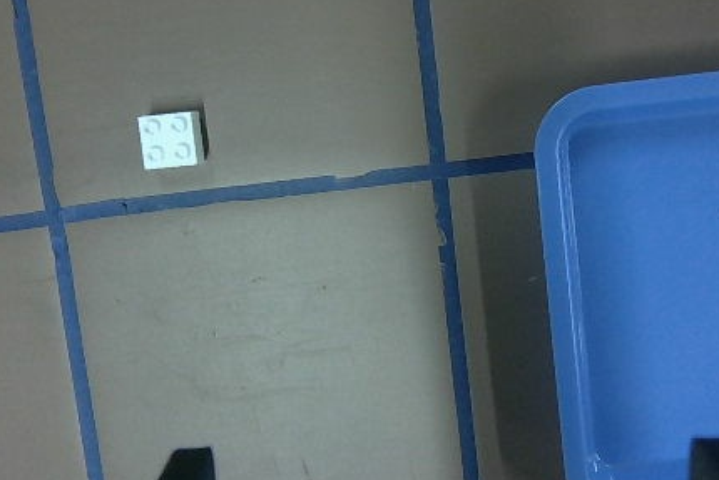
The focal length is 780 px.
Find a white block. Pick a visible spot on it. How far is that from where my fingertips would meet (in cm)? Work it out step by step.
Where the fingertips would meet: pixel (445, 460), depth ≈ 16.0 cm
White block: pixel (171, 137), depth ≈ 46.0 cm
Forward = object depth - fingertip depth = 46.0 - 16.0 = 30.0 cm
Right of the fingertips ≈ -13.9 cm
Down from the fingertips ≈ -8.4 cm
Total distance = √(forward² + right² + down²) = √(30.0² + (-13.9)² + (-8.4)²) = 34.1 cm
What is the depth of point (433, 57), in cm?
47.1
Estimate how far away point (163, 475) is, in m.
0.133
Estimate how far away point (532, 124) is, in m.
0.473
